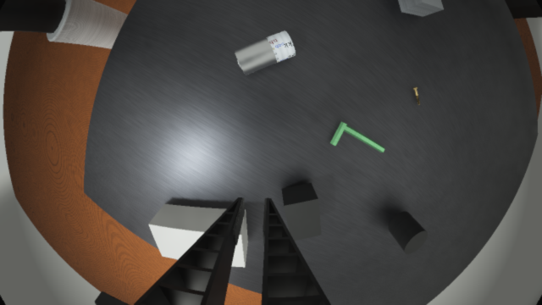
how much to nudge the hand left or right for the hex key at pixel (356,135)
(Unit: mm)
102 millimetres to the right

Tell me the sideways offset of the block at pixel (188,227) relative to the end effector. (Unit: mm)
81 millimetres to the left

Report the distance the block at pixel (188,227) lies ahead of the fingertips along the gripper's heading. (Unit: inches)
2.1 inches

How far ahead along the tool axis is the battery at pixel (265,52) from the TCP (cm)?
6.2 centimetres

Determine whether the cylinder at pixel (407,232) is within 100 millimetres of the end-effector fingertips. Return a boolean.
false

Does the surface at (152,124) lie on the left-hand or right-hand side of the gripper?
left

